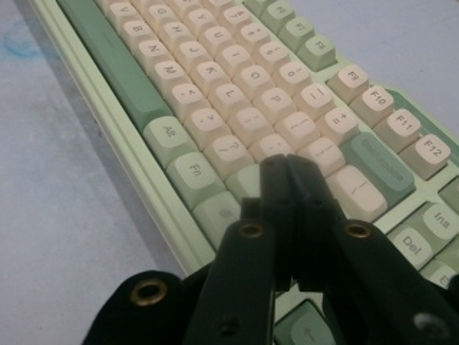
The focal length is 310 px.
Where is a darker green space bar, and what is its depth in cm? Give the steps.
Location: (141, 101)
Opposite edges: (99, 67), (127, 49)
Size in pixels = sqrt((127 - 99)**2 + (67 - 49)**2) = 33 px
Actual size ~ 1.7 cm
Depth = focal length * actual size / size in pixels = 310 * 1.7 / 33 = 16.0 cm
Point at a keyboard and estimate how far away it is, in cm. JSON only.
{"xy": [220, 88], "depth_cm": 15.8}
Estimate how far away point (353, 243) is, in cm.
6.8
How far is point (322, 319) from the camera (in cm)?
11.0
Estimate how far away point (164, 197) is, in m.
0.130
